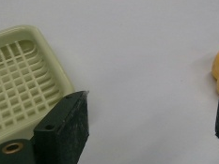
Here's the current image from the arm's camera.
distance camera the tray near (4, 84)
191 mm.
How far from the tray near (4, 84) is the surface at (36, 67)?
32 mm.
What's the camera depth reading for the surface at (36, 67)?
205 mm.
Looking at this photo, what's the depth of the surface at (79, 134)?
89 mm.
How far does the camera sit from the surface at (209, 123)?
169 mm.
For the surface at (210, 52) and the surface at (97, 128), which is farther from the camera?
The surface at (210, 52).
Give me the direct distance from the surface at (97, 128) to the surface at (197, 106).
94 mm.
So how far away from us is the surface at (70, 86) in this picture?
164 mm.
